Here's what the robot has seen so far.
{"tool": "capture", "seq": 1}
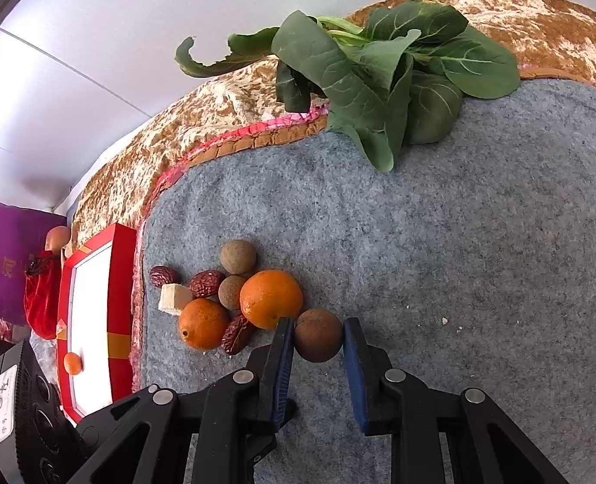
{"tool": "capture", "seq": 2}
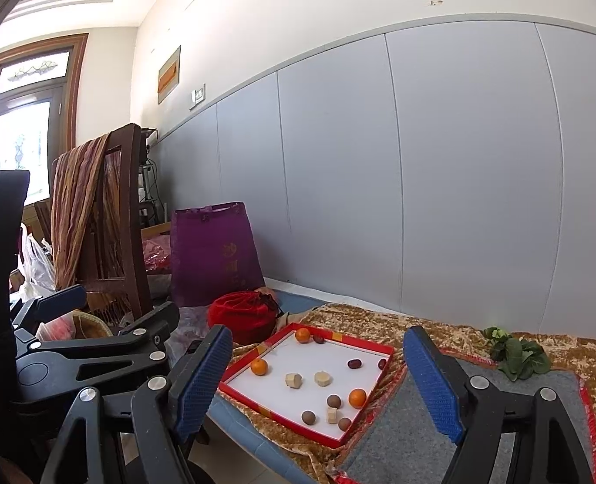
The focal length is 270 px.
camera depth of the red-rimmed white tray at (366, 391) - 16.5 inches
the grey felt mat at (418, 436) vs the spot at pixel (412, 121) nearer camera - The grey felt mat at (418, 436)
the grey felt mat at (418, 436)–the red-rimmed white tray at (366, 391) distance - 5.4 inches
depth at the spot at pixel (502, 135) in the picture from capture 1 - 3.9 inches
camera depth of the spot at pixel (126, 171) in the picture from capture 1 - 12.0 inches
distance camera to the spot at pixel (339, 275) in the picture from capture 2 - 31.1 inches
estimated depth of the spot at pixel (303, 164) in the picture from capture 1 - 6.1 inches
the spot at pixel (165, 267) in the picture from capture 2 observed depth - 32.0 inches
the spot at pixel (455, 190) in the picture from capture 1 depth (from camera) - 4.2 inches
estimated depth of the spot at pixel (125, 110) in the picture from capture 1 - 12.1 inches
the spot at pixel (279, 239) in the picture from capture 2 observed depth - 36.7 inches
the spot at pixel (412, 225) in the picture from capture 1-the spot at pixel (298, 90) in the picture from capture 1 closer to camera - The spot at pixel (412, 225) in the picture from capture 1
